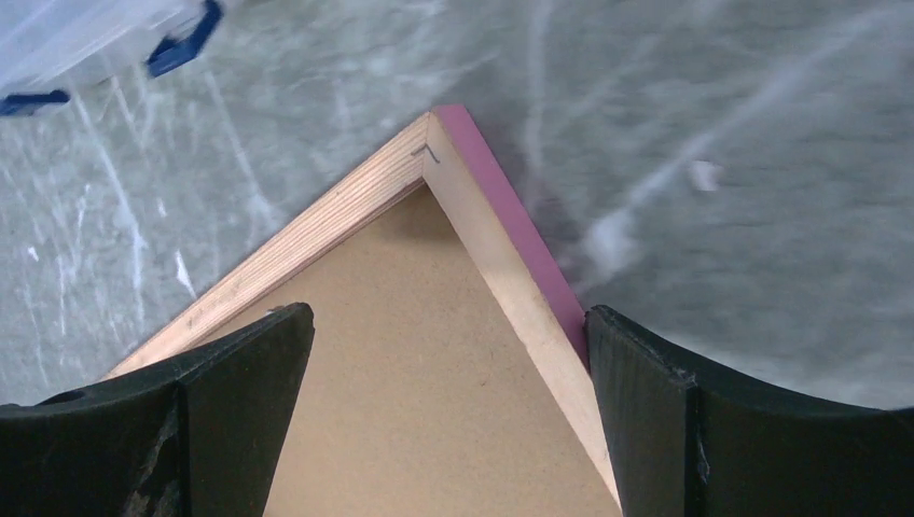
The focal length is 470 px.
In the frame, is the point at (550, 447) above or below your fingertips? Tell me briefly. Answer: The point at (550, 447) appears below the fingertips in the frame.
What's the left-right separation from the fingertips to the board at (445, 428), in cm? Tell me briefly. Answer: Around 0.3 cm left.
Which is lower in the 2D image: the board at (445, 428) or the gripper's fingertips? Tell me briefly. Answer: The board at (445, 428) is lower in the 2D image.
